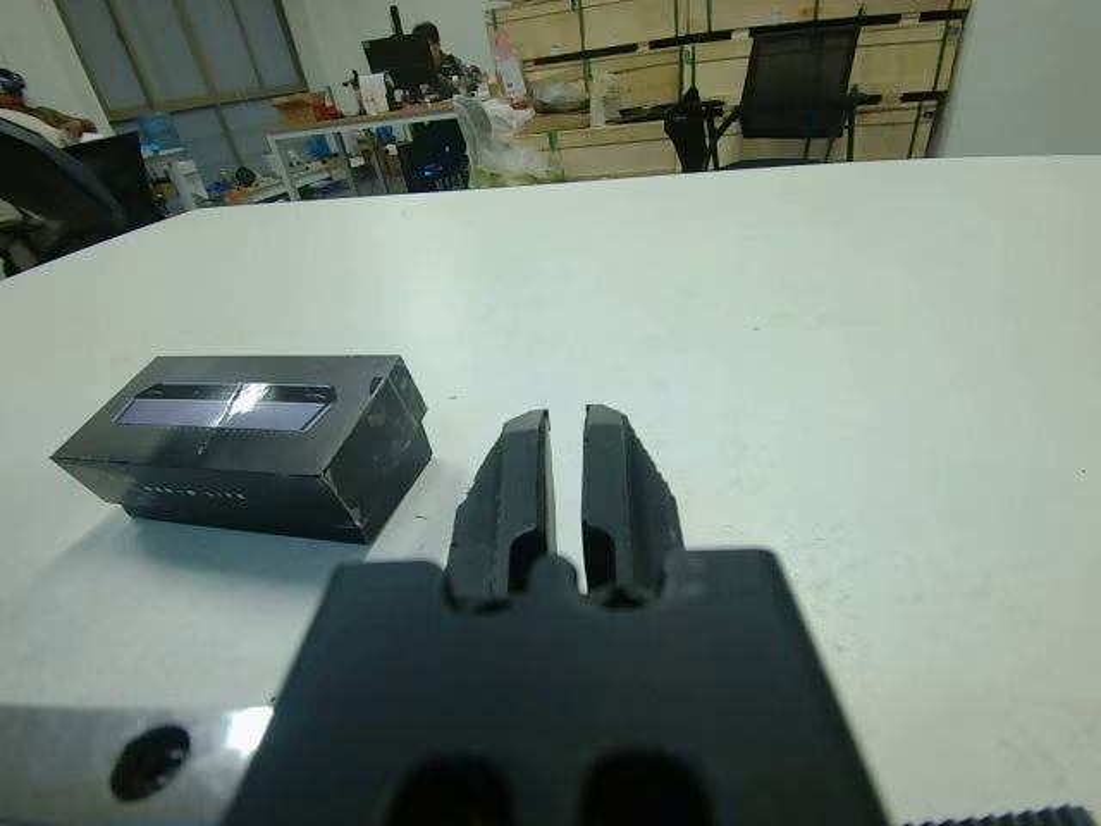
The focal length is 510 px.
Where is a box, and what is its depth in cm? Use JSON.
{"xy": [300, 446], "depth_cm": 15.3}
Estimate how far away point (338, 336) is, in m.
0.309
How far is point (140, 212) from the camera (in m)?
1.796
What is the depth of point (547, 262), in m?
0.381
